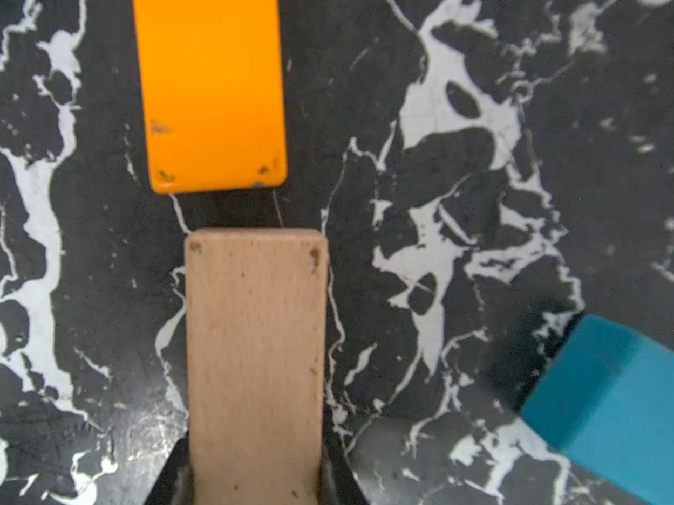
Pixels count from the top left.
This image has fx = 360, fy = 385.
Q: So how far away from us is the tan block at pixel (253, 341) in this picture?
A) 227 mm
B) 124 mm
C) 68 mm
D) 37 mm
A: C
Q: Which of the surface at (494, 131) and the orange block at pixel (210, 50) is the camera farther from?
A) the surface at (494, 131)
B) the orange block at pixel (210, 50)
A: A
Q: Estimate the real-world distance between the orange block at pixel (210, 50) and the surface at (142, 277).
A) 91 mm
B) 51 mm
A: B
Q: So how far away from us is the surface at (431, 87) in this picture?
A) 24 mm
B) 46 mm
C) 87 mm
A: C
Q: distance the tan block at pixel (253, 341) and the surface at (454, 298)
A) 96 mm
B) 52 mm
A: B
Q: How far are the surface at (494, 131) and the surface at (362, 329) from each other?
A) 82 mm
B) 52 mm
A: B
